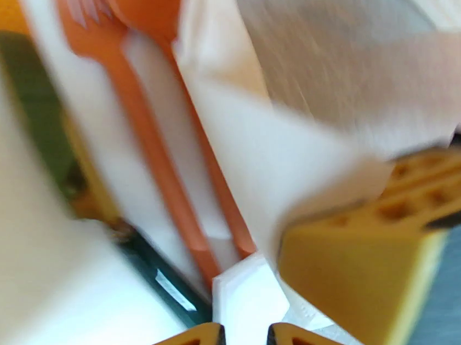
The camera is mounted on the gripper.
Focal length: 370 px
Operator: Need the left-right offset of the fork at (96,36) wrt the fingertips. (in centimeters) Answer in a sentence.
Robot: The left/right gap between the gripper fingers and the fork at (96,36) measures 3.5 centimeters to the left.
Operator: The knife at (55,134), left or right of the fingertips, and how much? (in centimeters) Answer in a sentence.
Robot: To line the gripper up with the knife at (55,134), it needs to move 4.5 centimeters to the left.
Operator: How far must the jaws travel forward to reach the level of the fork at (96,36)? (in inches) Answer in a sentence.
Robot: The forward distance from the fingertips along the gripper's pointing direction to the fork at (96,36) is 1.8 inches.
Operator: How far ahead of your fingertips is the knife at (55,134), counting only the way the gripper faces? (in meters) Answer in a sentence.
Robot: Along the gripper's pointing direction, the knife at (55,134) lies ahead of the fingertips by 0.028 meters.
